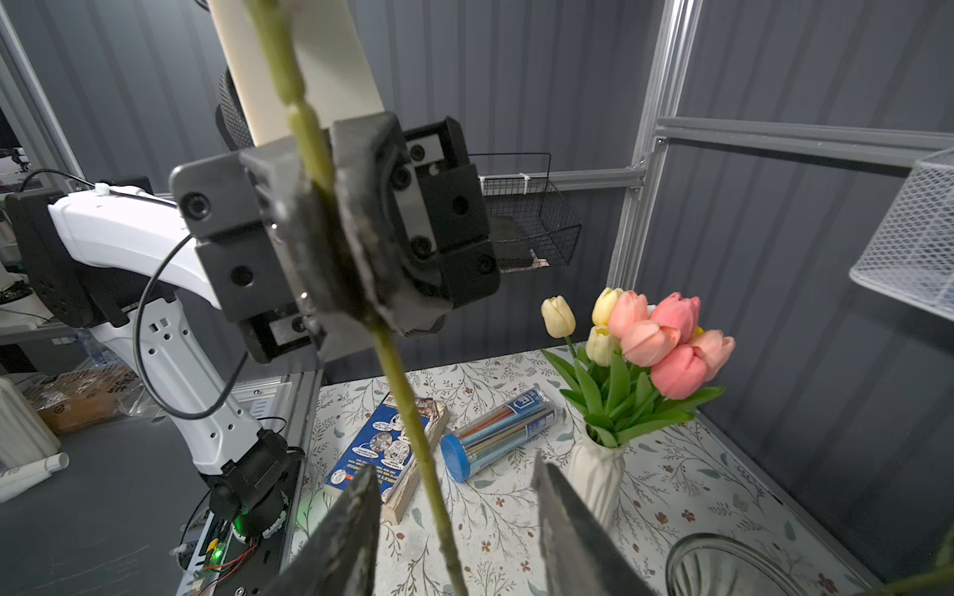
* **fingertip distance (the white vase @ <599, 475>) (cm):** 35.8
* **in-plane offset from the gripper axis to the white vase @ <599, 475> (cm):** right 15.5; down 25.8
